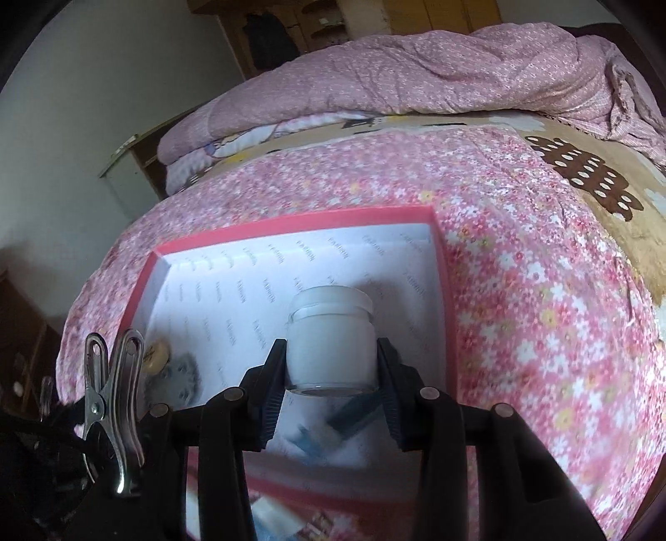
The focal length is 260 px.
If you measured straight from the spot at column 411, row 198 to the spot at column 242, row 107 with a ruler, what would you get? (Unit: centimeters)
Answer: 61.9 cm
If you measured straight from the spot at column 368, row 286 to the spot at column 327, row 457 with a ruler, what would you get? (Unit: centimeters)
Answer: 11.1 cm
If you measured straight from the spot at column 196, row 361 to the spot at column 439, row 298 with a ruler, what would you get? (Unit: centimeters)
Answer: 18.4 cm
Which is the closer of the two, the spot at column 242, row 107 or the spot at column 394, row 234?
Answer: the spot at column 394, row 234
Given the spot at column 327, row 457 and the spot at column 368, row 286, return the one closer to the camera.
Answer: the spot at column 327, row 457
